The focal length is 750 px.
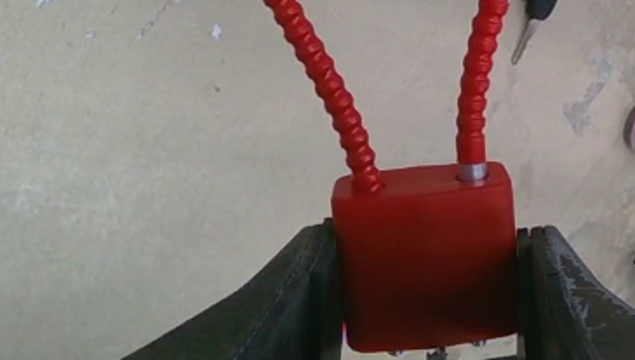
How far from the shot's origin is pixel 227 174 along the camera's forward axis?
1.251 ft

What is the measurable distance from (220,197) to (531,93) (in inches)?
8.26

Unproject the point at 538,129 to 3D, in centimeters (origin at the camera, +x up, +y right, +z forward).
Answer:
(3.3, 14.7, 48.2)

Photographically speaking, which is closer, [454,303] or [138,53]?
[454,303]

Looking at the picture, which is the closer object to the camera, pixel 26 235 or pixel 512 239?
pixel 512 239

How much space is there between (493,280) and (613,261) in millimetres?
497

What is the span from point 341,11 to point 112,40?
0.360 ft

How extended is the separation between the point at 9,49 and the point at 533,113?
0.302 metres

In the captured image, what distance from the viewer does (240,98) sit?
0.369 m

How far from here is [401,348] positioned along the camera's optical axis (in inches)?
5.56

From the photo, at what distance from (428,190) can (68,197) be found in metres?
0.248

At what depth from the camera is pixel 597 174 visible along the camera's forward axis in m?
0.533

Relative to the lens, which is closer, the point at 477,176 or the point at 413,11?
the point at 477,176

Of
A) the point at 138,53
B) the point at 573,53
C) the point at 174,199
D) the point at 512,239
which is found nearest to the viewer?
the point at 512,239

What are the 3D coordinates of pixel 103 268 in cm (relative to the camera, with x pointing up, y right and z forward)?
(-3.9, -9.3, 36.8)

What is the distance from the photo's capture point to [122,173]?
355mm

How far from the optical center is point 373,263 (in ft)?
0.447

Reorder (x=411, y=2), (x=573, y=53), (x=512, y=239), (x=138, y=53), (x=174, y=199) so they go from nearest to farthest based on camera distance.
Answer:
(x=512, y=239) < (x=138, y=53) < (x=174, y=199) < (x=411, y=2) < (x=573, y=53)

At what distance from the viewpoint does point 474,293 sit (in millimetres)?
135

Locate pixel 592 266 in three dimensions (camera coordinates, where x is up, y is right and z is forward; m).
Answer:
(-0.070, 0.217, 0.570)

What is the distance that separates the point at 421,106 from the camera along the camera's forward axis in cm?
42.6

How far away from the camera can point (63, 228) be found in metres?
0.352

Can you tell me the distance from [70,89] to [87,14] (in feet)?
0.104
